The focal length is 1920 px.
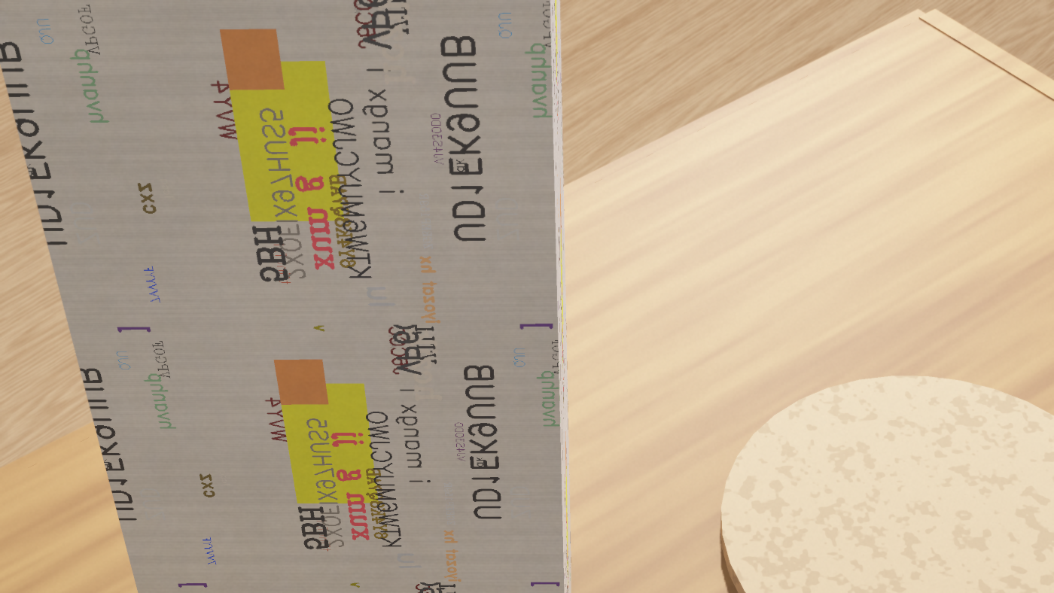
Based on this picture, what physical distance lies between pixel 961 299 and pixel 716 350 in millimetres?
63

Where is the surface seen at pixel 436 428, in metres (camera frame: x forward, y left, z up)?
(0.284, 0.013, -0.020)

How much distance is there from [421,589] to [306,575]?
1.9 cm

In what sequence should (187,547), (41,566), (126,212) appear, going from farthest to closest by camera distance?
(41,566) → (187,547) → (126,212)

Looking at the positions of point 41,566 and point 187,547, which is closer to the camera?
point 187,547

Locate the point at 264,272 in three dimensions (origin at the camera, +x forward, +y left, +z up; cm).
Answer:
(26.4, 3.6, 0.3)

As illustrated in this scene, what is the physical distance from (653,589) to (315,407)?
0.143 meters

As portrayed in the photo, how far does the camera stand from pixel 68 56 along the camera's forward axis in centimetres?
24.0

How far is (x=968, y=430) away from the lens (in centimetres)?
43.0

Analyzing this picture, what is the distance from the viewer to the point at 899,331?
460 millimetres

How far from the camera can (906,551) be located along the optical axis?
40.5 cm

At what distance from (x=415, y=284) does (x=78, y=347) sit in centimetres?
5.0

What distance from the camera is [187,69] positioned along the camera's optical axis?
24.1cm

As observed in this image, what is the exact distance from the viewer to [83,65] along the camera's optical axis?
9.47 inches

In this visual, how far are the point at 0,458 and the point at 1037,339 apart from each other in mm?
1821

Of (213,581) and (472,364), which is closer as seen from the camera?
(472,364)

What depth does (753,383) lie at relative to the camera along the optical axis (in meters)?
0.449

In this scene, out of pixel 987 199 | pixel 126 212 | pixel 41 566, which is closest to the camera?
pixel 126 212

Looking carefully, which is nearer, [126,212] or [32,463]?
[126,212]

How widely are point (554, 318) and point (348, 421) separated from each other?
0.037m

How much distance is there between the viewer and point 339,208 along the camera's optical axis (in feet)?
0.839

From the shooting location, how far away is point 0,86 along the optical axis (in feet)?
8.680

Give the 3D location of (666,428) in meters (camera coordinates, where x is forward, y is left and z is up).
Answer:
(0.439, -0.032, -0.030)
